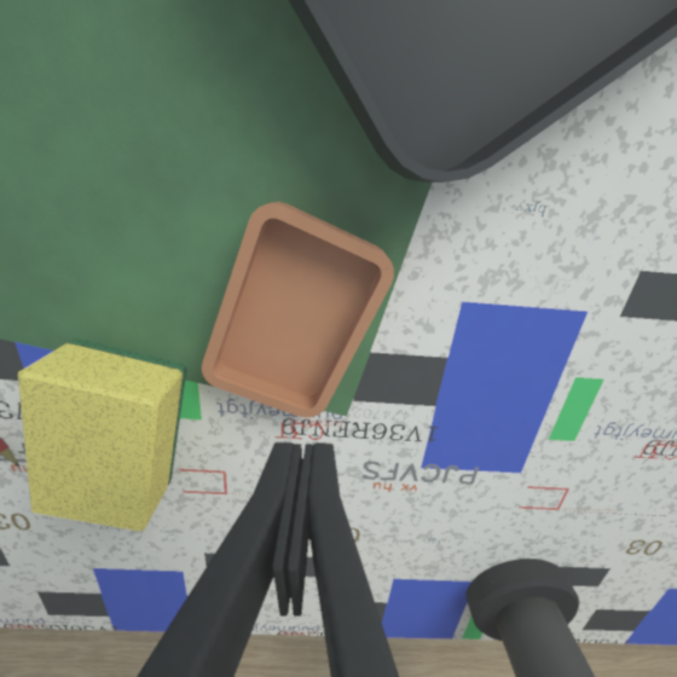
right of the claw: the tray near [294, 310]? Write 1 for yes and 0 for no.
0
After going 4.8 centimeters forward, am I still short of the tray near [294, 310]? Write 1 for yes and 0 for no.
1
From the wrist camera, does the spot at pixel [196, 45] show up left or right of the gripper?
Left.
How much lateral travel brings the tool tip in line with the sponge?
11 centimeters left.
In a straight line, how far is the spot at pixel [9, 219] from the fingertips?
Approx. 20 centimeters.
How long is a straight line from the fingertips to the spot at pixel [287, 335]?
Approx. 11 centimeters.
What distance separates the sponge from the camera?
Approx. 17 centimeters.
